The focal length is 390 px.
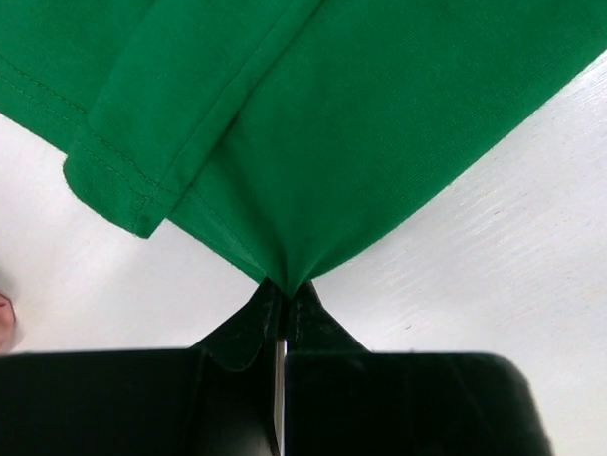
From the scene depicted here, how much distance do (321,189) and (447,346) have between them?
0.305 ft

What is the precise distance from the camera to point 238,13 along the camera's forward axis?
4.49 inches

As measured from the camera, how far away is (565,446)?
0.625ft

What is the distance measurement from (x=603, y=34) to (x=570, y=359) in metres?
0.13

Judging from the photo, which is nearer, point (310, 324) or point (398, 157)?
point (310, 324)

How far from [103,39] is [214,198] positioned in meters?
0.06

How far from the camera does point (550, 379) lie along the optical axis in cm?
17.0

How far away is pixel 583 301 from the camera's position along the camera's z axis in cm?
14.7

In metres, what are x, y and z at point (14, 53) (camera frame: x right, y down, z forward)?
(-0.096, -0.058, 0.131)

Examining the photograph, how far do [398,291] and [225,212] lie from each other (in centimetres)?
7.6

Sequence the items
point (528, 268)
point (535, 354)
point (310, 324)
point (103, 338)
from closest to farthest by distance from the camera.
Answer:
point (310, 324), point (528, 268), point (535, 354), point (103, 338)

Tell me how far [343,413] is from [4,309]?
227 mm

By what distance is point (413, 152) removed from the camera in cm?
12.6

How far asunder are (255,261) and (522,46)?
0.349 ft

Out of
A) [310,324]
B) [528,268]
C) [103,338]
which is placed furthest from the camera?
[103,338]

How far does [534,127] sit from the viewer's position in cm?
11.9

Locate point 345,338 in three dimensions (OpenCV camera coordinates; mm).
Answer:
(9, 24, 83)

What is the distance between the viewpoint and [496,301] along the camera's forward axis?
0.502 ft

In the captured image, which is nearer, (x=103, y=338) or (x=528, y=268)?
(x=528, y=268)

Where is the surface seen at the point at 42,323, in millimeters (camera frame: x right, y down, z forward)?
(-136, 50, 201)

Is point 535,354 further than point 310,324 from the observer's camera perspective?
Yes

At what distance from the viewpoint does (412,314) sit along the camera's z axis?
163mm

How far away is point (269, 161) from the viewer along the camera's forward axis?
0.445ft
